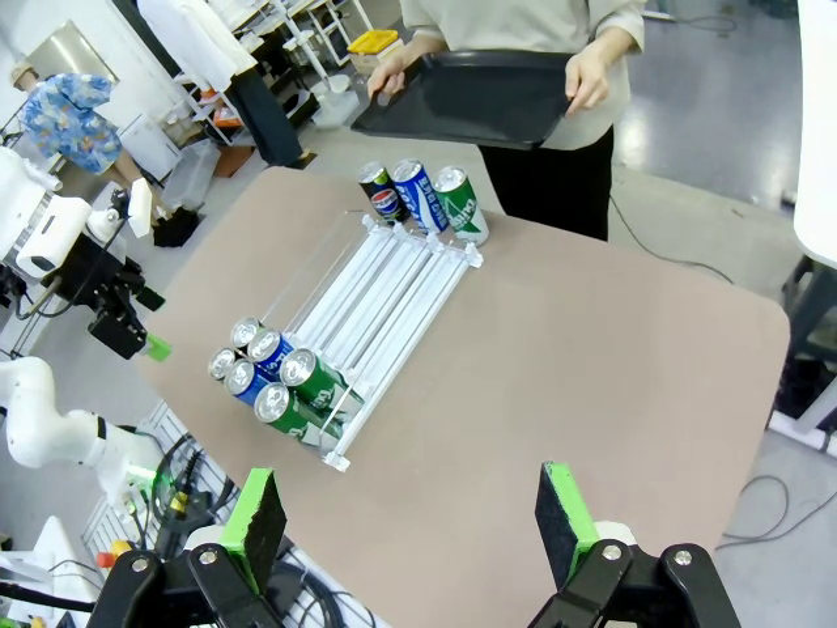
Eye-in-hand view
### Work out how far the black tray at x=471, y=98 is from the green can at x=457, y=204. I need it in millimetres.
about 231 millimetres

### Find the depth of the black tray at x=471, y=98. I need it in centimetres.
about 74.9 centimetres

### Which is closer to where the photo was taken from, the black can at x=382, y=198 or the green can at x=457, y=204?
the green can

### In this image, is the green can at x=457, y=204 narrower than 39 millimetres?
no

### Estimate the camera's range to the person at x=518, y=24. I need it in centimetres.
about 68.1 centimetres

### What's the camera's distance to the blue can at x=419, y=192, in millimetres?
about 710 millimetres

